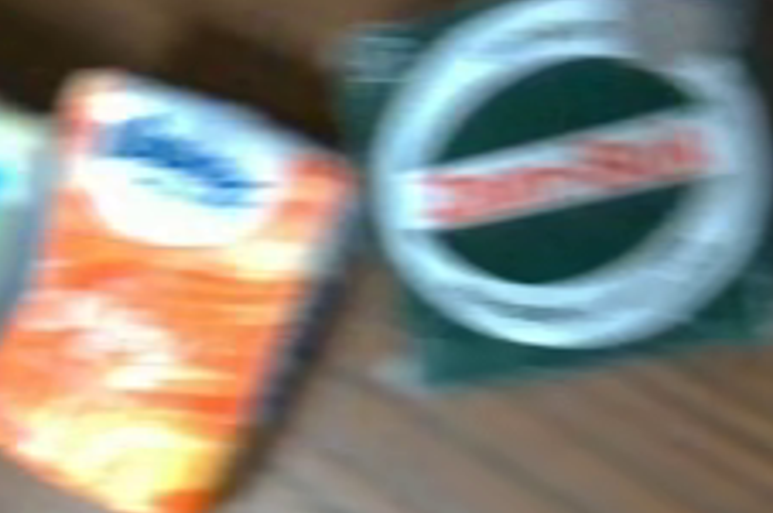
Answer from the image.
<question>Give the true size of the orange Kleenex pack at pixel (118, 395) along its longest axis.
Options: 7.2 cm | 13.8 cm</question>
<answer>7.2 cm</answer>
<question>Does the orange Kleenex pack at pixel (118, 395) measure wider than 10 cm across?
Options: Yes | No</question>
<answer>No</answer>
